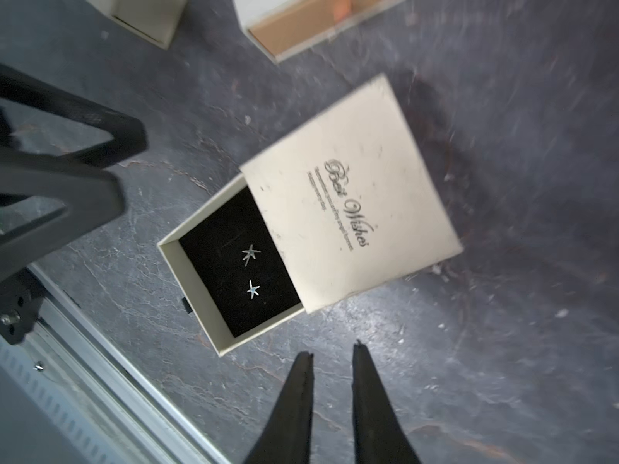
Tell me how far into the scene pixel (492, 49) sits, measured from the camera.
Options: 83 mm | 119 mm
119 mm
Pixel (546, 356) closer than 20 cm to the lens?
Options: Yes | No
Yes
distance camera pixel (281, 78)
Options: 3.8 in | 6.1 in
6.1 in
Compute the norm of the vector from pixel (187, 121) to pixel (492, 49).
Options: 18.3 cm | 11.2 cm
18.3 cm
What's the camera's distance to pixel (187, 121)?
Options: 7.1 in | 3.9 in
7.1 in
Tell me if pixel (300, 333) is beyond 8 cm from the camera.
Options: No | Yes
Yes
